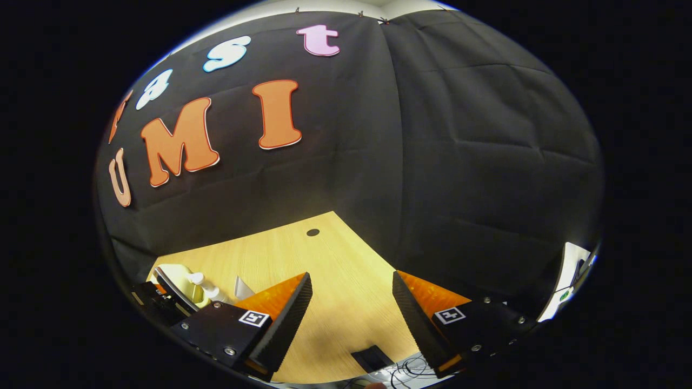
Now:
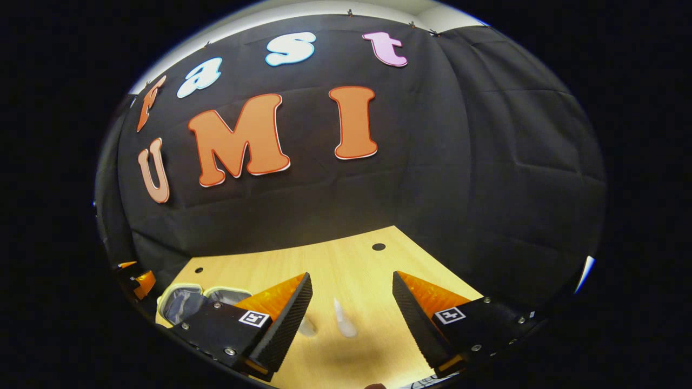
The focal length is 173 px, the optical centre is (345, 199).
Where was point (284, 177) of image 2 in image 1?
[218, 171]
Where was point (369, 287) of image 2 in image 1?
[296, 271]
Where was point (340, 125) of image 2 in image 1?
[263, 117]
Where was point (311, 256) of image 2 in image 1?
[252, 246]
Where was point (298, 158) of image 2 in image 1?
[227, 153]
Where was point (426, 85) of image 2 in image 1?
[358, 71]
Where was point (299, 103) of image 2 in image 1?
[227, 102]
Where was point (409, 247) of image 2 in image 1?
[343, 232]
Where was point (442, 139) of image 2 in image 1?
[372, 121]
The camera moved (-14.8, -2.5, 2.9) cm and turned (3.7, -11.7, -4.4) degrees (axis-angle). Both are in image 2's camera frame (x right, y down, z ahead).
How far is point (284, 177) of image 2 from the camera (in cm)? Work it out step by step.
In image 1: (218, 171)
Lens distortion: too large to triangulate
Depth ≈ 59.8 cm
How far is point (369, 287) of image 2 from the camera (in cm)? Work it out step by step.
In image 1: (296, 271)
Lens distortion: too large to triangulate
Depth ≈ 46.9 cm
